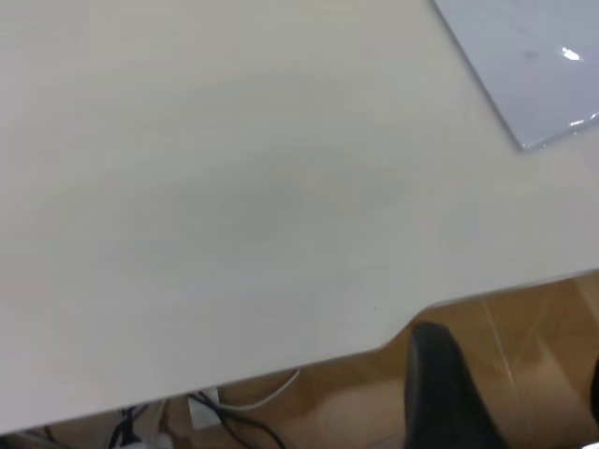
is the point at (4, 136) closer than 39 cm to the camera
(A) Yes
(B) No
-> (B)
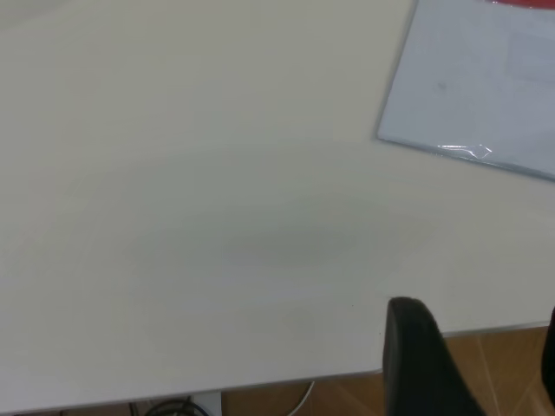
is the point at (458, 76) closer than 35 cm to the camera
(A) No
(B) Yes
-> (A)
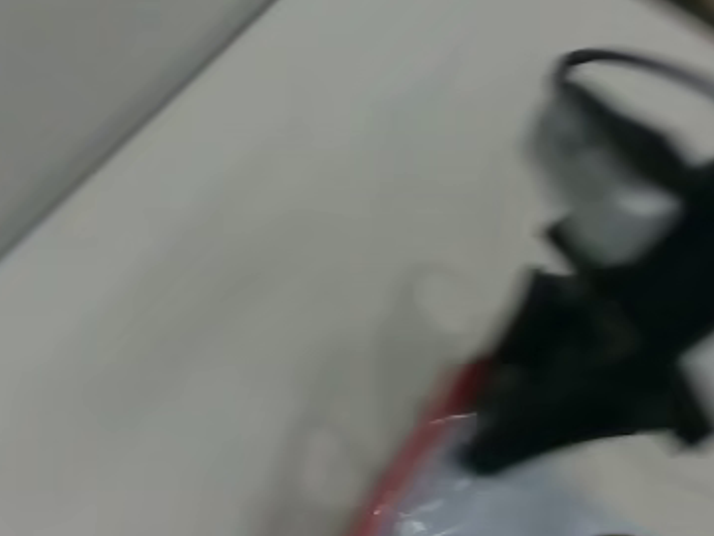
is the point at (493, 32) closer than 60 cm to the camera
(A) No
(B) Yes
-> (A)
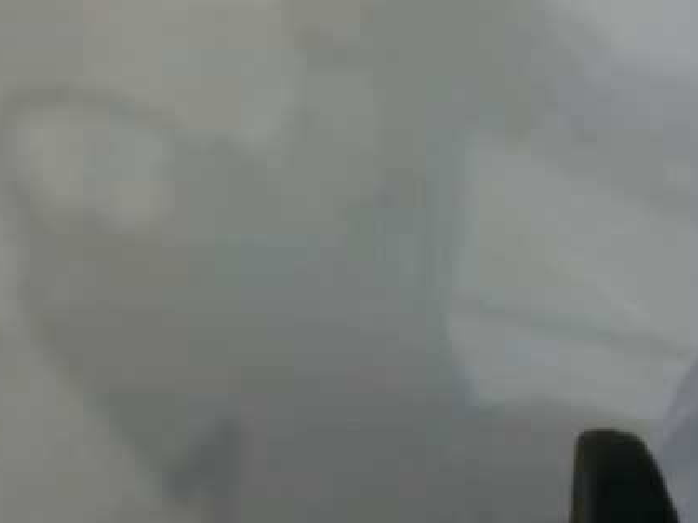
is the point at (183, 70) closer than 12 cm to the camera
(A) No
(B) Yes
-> (A)
